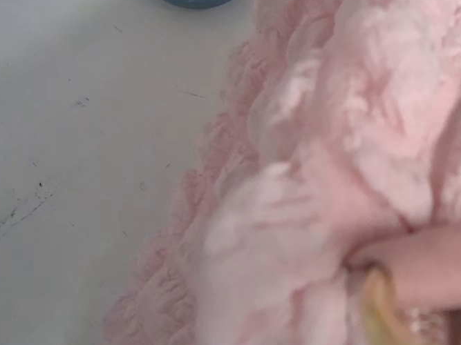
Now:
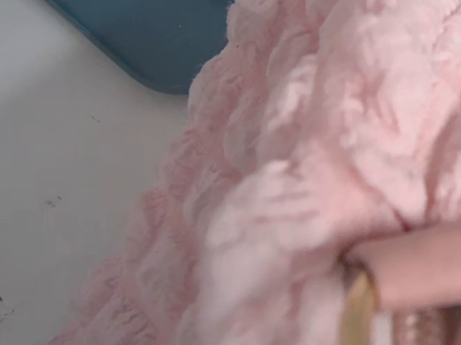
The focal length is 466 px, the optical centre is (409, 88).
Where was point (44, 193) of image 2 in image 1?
[74, 91]
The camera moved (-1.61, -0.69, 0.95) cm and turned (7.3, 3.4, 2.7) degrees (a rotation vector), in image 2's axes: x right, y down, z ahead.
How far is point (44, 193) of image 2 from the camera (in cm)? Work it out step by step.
In image 1: (74, 91)
Lens distortion: small, but non-square pixels can throw off triangulation
Depth by eye ≈ 24.0 cm
